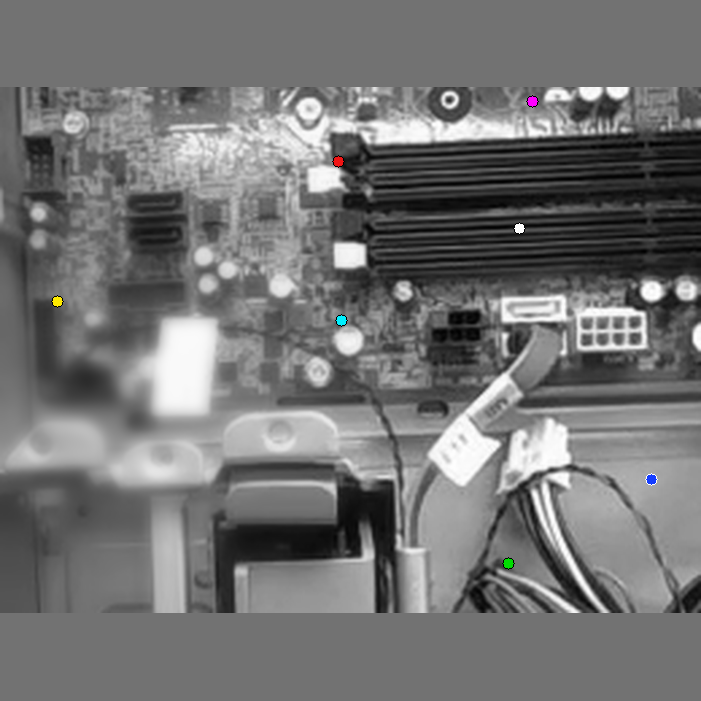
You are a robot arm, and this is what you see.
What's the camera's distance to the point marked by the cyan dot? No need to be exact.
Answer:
About 301mm from the camera.
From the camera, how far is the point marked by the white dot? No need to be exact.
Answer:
It's roughly 301mm from the lens.
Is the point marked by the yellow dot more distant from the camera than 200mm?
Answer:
yes
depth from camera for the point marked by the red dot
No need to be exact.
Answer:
About 303mm.
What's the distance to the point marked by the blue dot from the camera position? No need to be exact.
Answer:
Maybe 309mm.
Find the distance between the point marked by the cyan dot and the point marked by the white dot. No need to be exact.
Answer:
It comes to 54mm.
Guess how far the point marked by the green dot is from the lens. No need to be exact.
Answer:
I'd estimate 302mm.
